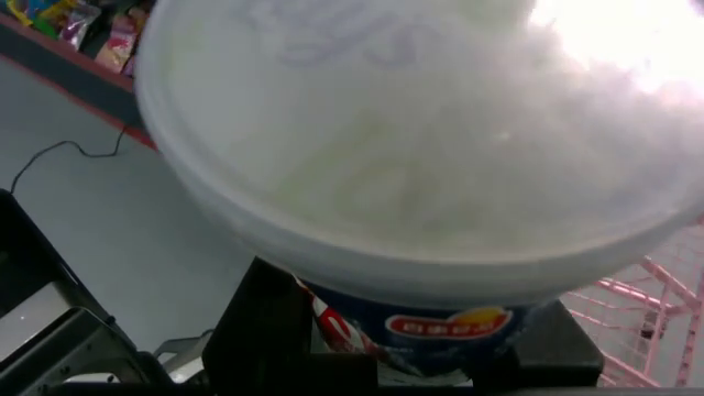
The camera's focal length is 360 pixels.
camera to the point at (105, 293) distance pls roughly 1.313 meters
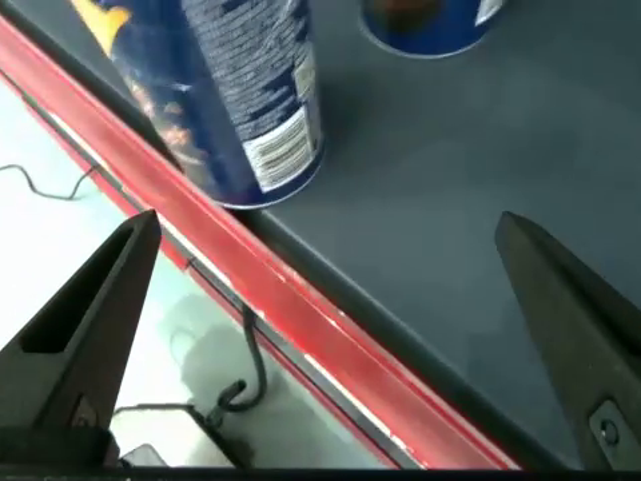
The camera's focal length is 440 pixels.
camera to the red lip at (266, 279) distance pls roughly 0.186 meters
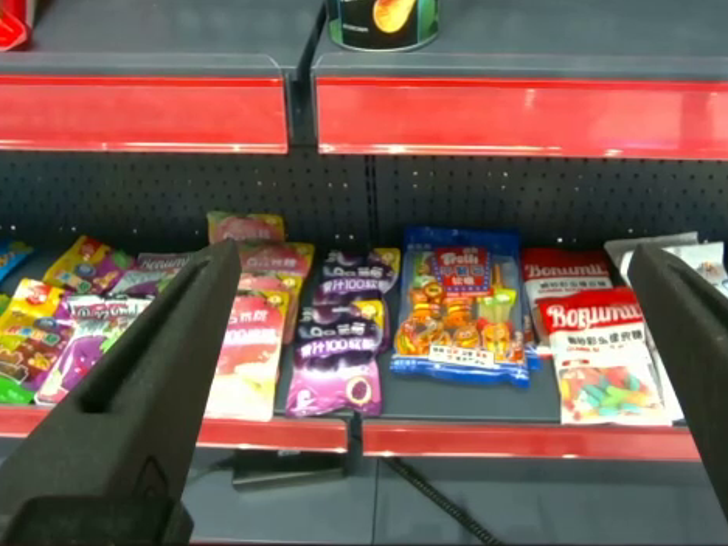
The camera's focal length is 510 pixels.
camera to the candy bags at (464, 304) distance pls roughly 0.633 meters
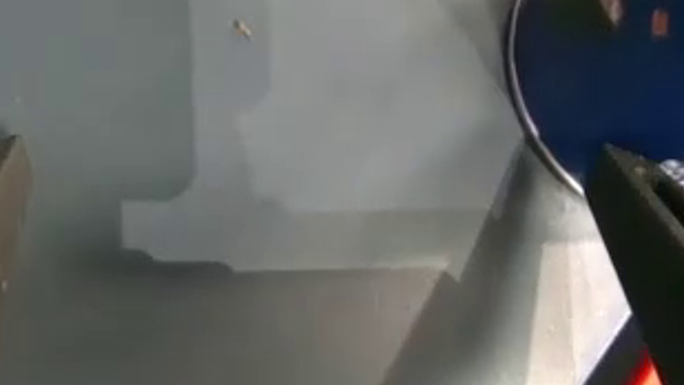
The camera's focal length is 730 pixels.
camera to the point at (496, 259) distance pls roughly 0.135 meters
